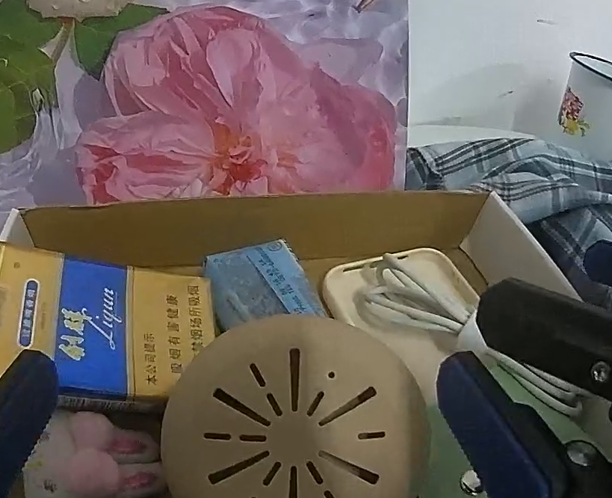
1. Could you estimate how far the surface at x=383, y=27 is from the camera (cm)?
Roughly 23.4 centimetres from the viewpoint.
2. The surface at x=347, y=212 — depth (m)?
I'd estimate 0.215 metres.
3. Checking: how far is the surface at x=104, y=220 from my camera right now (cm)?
Maybe 18.6 centimetres.
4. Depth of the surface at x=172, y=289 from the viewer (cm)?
Around 16.8 centimetres.
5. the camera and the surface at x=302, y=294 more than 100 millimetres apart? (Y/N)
Y
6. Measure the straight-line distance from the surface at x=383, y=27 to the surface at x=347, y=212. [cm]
Just about 11.1 centimetres.
